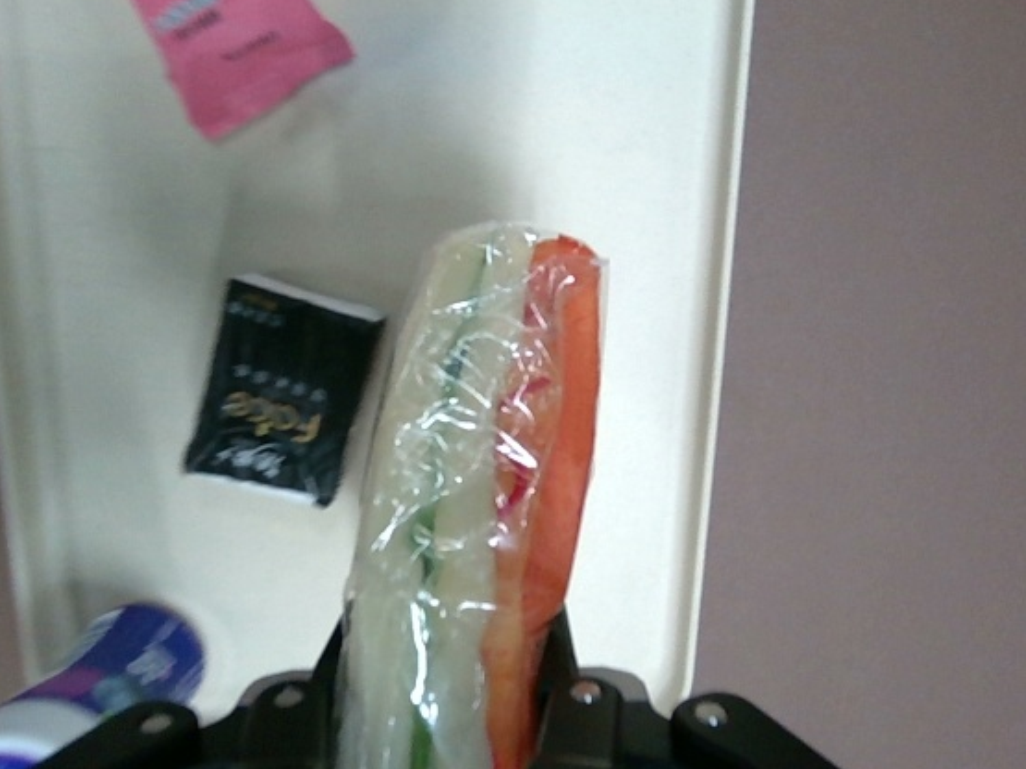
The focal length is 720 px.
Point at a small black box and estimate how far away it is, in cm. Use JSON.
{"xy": [285, 389], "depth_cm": 24.0}
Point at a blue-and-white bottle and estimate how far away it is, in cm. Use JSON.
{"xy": [73, 692], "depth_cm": 22.7}
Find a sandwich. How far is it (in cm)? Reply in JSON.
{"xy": [479, 496], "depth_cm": 12.5}
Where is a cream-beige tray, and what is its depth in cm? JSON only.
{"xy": [646, 163], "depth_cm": 25.4}
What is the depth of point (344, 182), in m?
0.253
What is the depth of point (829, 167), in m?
0.257
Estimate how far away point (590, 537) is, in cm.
28.3
